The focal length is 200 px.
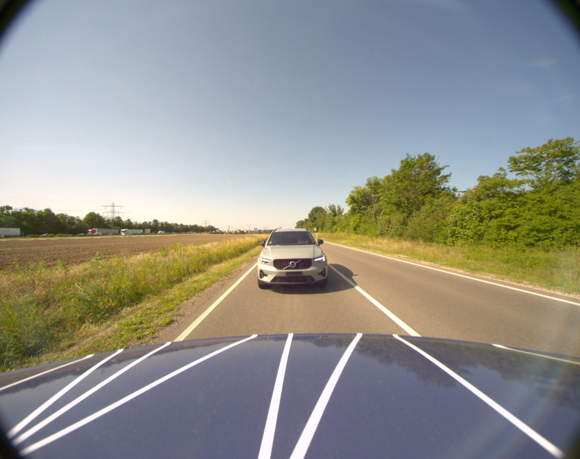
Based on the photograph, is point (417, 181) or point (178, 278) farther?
point (417, 181)

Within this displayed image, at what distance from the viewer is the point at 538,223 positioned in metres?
7.62

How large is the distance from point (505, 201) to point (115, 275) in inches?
590

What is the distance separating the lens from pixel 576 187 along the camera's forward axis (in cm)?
710

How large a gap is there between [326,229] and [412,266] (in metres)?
40.3

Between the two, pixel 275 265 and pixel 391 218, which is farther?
pixel 391 218

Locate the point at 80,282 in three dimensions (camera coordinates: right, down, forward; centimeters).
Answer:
(-556, 134, 538)

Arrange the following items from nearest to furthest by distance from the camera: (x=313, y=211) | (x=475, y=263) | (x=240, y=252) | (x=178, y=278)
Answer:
(x=178, y=278), (x=475, y=263), (x=240, y=252), (x=313, y=211)

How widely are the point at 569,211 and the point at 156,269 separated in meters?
14.9

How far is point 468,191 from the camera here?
12.1 metres

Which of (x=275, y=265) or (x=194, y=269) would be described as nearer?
(x=275, y=265)

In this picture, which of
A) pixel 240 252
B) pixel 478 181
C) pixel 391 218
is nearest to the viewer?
pixel 478 181

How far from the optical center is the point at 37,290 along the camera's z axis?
15.4 ft

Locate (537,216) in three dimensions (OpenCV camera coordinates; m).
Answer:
(9.49, -0.57, 7.84)

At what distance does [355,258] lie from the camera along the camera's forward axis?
11.9 meters

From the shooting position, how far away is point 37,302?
425 cm

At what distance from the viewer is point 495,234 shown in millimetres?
9216

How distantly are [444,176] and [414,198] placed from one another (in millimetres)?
4329

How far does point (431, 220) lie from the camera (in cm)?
1325

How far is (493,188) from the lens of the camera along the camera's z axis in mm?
9003

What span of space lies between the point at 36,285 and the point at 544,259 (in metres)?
14.8

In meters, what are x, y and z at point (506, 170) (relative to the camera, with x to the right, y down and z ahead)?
(10.06, -2.83, 9.50)

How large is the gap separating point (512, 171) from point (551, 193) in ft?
4.99
